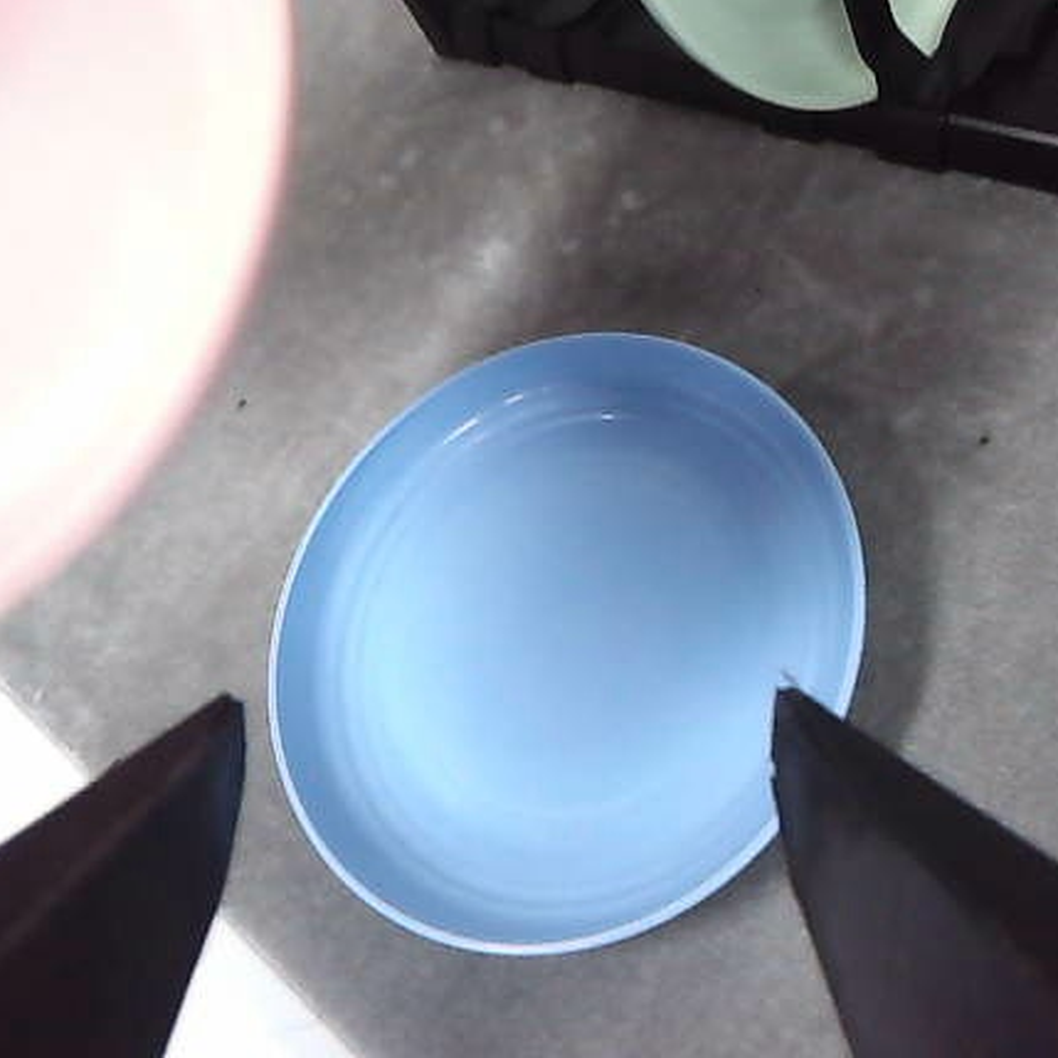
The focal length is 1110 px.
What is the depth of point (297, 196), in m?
0.534
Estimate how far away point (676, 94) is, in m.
0.447
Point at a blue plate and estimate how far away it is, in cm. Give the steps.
Pixel: (558, 590)
Edge pixels: (401, 924), (726, 360)
Span in pixels = √((726 - 401)² + (924 - 360)²) = 651 px
Actual span ≈ 19.6 cm
Distance from the camera = focal length × actual span / span in pixels = 1110 × 19.6 / 651 = 33.4 cm
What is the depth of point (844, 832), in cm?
9.8
